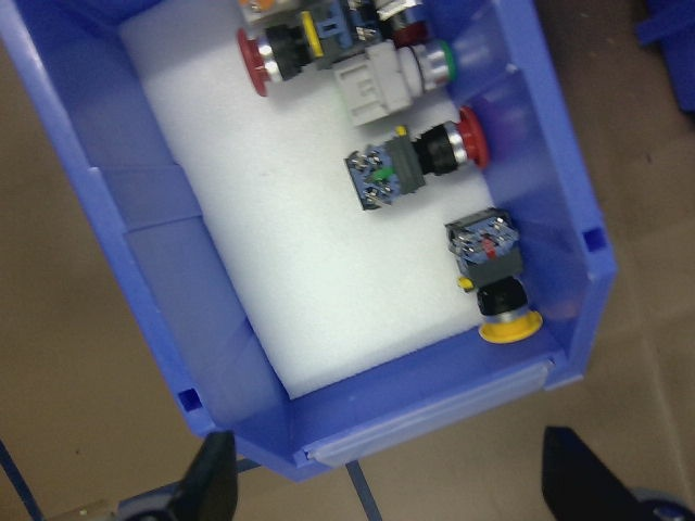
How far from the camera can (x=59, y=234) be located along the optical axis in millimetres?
350

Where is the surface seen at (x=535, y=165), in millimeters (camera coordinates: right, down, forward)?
(85, -43, 231)

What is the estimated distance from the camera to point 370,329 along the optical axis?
344 millimetres

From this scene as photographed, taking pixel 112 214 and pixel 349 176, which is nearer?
pixel 112 214

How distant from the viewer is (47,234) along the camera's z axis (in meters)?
0.350

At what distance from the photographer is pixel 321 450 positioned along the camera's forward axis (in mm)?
297

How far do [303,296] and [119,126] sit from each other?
151 mm

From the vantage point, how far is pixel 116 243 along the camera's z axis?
0.216 m

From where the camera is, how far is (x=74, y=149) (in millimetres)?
207

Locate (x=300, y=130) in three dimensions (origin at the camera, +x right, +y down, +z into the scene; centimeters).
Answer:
(-3.2, -8.1, 31.4)

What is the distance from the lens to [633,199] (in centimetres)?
34.7

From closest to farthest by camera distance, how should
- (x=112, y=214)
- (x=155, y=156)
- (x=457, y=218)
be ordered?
(x=112, y=214) < (x=155, y=156) < (x=457, y=218)

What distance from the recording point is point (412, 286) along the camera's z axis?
1.108 ft

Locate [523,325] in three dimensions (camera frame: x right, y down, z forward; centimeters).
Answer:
(10.3, 3.9, 30.2)

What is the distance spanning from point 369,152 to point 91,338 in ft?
0.798

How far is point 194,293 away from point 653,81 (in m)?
0.323

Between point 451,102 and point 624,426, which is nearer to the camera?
point 451,102

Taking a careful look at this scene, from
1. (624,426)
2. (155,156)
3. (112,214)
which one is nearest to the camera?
(112,214)

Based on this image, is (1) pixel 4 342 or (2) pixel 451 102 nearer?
(2) pixel 451 102

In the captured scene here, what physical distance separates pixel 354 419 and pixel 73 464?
23.1cm

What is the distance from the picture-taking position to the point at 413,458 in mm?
380

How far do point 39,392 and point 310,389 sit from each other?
20.3 cm

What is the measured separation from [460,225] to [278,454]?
17.0 cm
